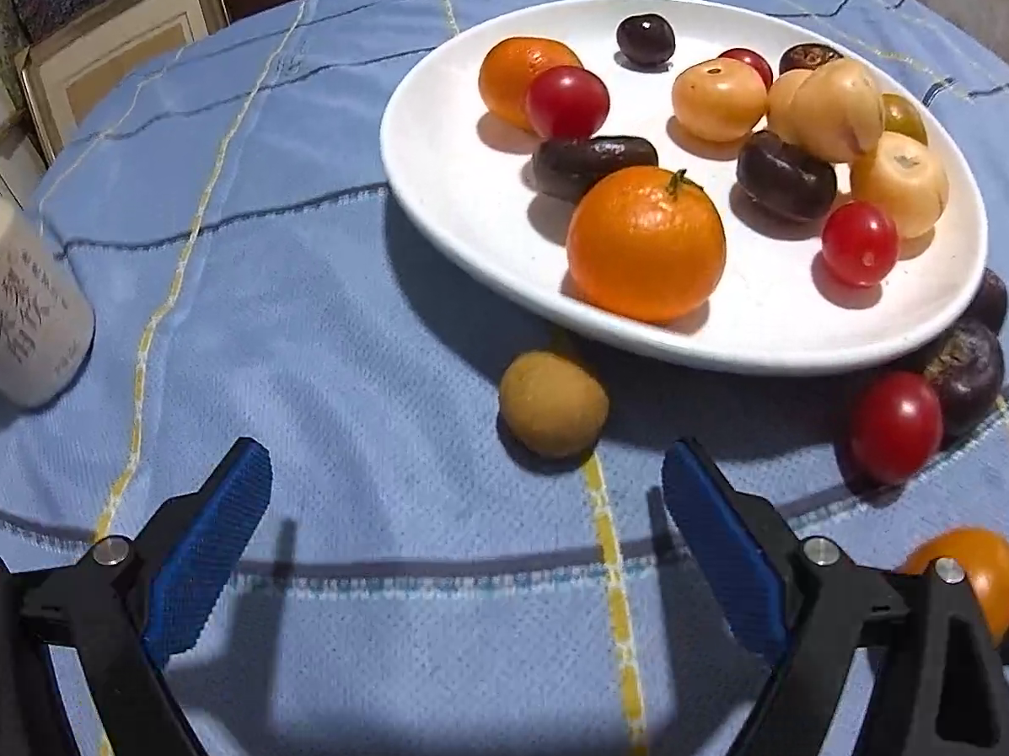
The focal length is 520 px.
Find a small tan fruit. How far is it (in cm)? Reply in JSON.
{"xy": [555, 404], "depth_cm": 12.3}
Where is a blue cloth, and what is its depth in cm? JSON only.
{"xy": [432, 648], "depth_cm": 10.5}
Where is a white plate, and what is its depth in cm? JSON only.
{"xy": [456, 165], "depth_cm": 20.5}
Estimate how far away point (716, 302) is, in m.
0.149
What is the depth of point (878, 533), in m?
0.098
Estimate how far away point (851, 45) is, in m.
0.280
